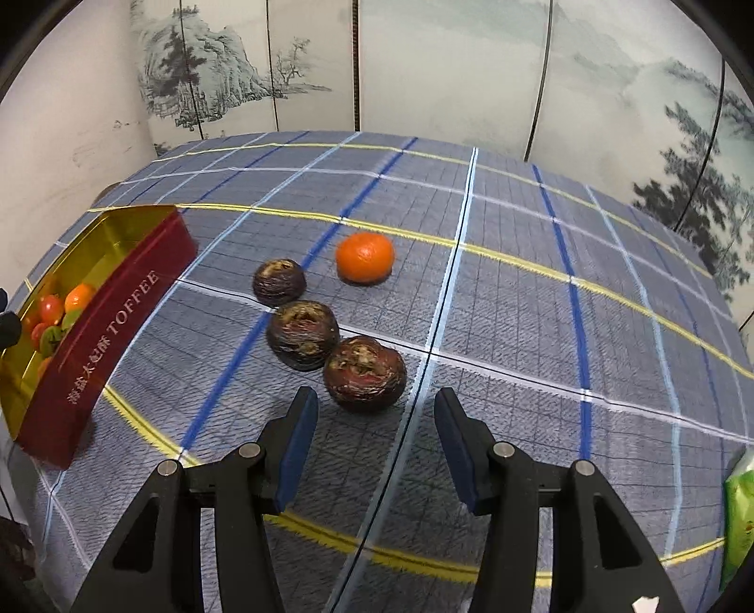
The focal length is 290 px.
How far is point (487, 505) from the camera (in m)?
0.060
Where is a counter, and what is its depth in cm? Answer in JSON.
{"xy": [518, 293], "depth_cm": 19.3}
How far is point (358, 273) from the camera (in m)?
0.182
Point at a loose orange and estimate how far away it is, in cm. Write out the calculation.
Position in the image: (365, 257)
Edges: (335, 256), (394, 261)
Apparent span = sqrt((394 - 335)**2 + (261 - 256)**2) = 59 px
Real span ~ 3.9 cm
Depth = focal length * real span / apparent span = 290 * 3.9 / 59 = 19.2 cm
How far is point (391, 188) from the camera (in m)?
0.290
